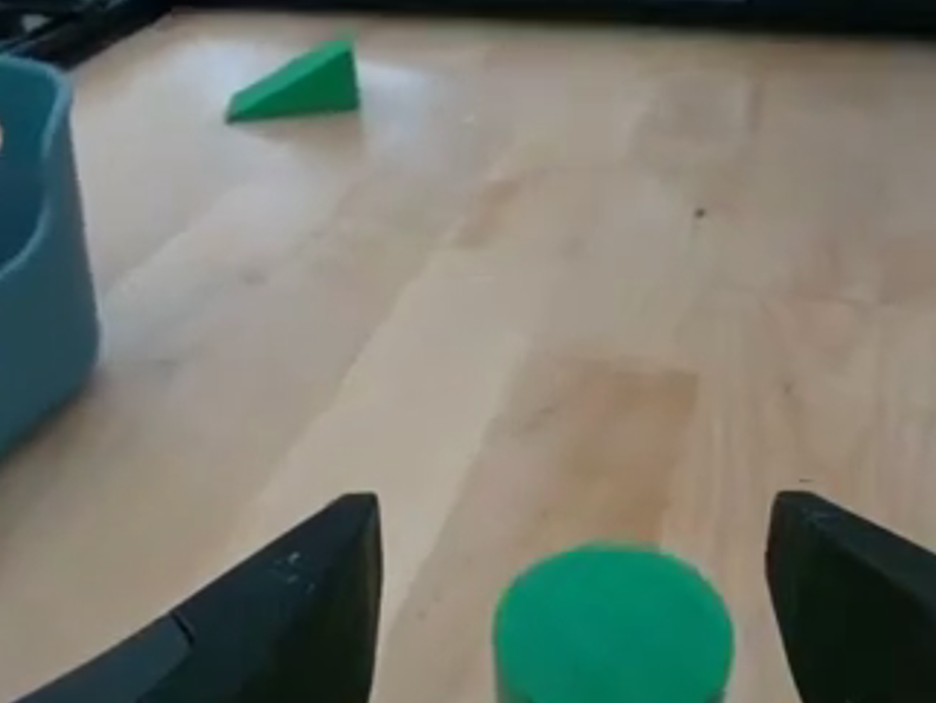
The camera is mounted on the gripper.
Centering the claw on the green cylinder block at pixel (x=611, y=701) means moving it five millimetres to the right and seventeen millimetres down.
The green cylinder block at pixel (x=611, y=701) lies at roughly one hundred ten millimetres from the camera.
